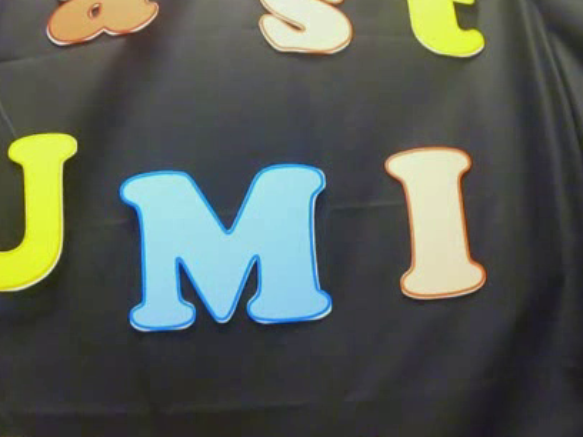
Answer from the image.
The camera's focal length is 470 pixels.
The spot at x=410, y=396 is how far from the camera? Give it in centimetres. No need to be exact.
79
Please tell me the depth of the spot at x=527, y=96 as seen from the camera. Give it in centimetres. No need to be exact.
92
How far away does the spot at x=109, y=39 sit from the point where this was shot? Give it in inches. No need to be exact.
31
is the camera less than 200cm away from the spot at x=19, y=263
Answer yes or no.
Yes
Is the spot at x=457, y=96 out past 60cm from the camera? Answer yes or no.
Yes
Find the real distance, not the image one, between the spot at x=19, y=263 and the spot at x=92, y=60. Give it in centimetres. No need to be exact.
46
